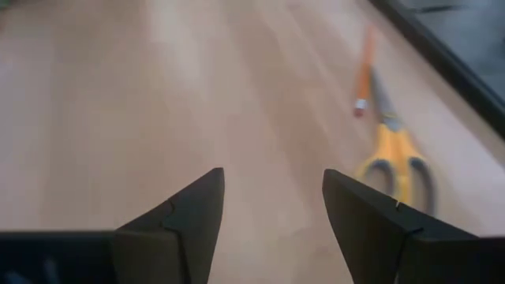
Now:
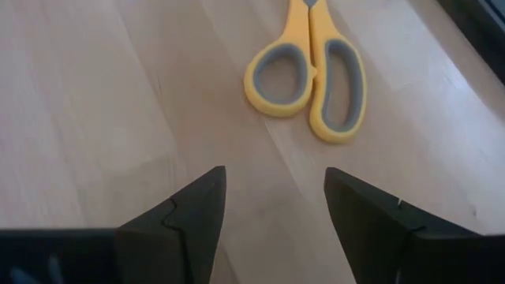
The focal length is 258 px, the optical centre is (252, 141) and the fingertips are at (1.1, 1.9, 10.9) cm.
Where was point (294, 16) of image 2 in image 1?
[384, 140]
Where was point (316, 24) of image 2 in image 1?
[400, 145]
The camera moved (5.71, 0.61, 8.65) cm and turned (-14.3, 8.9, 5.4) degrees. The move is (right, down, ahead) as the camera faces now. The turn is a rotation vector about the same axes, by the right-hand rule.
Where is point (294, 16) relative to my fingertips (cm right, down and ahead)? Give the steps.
Same point in image 1: (384, 140)
Lens distortion: small
Without the rotation = (384, 140) rotated by (14.3, -8.9, -5.4) degrees = (337, 66)
Parallax in y = 66 - 16 = 50 px
Pixels from centre = 66 - 141 = -75 px
Depth = (focal length * move down - pixels from centre * move ahead) / parallax = (258 * 0.61 - (-75) * 8.65) / 50 = (157.38 - (-648.75)) / 50 = 806.13 / 50 = 16.1 cm
Right of the camera = (x - centre x) * depth / focal length = (294 - 252) * 16.1 / 258 = 2.6 cm
Down from the camera = (y - centre y) * depth / focal length = (16 - 141) * 16.1 / 258 = -7.8 cm
Offset = (right, down, depth) - fingertips = (2.6, -7.8, 16.1) - (1.1, 1.9, 10.9) = (1.5, -9.7, 5.2) cm
Between the fingers? no
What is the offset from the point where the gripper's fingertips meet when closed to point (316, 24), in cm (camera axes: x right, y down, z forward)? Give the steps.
Same point in image 1: (400, 145)
Lens distortion: small
Without the rotation = (400, 145) rotated by (14.3, -8.9, -5.4) degrees = (351, 70)
Parallax in y = 70 - 24 = 46 px
Pixels from centre = 70 - 141 = -71 px
Depth = (focal length * move down - pixels from centre * move ahead) / parallax = (258 * 0.61 - (-71) * 8.65) / 46 = (157.38 - (-614.15)) / 46 = 771.53 / 46 = 16.8 cm
Right of the camera = (x - centre x) * depth / focal length = (316 - 252) * 16.8 / 258 = 4.2 cm
Down from the camera = (y - centre y) * depth / focal length = (24 - 141) * 16.8 / 258 = -7.6 cm
Offset = (right, down, depth) - fingertips = (4.2, -7.6, 16.8) - (1.1, 1.9, 10.9) = (3.1, -9.5, 5.9) cm
Between the fingers? no
